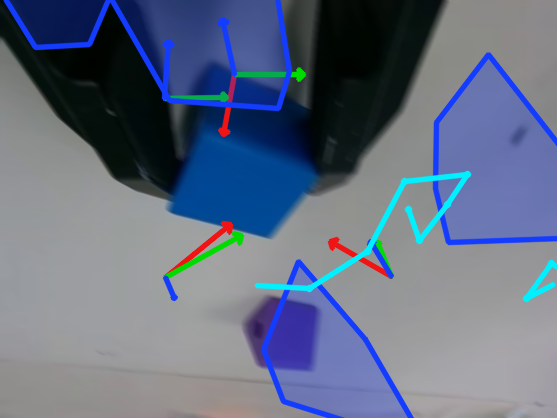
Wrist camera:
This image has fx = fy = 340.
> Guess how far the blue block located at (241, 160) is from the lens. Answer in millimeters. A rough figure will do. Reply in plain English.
The depth is 76 mm.
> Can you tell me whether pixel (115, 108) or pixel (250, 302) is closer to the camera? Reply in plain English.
It looks like pixel (115, 108) is nearer.
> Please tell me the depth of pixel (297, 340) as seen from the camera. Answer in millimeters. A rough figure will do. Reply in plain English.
I'd estimate 162 mm.
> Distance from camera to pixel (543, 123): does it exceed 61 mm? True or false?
True.
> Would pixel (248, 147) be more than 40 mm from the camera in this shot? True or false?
True.
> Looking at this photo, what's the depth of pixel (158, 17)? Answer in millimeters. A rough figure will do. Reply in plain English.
About 78 mm.
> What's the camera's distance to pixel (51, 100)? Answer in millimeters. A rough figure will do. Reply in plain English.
Close to 60 mm.
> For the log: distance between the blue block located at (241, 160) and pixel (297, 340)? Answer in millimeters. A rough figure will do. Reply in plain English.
Best guess: 115 mm.
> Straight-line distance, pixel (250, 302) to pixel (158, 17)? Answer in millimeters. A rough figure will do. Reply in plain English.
Close to 130 mm.
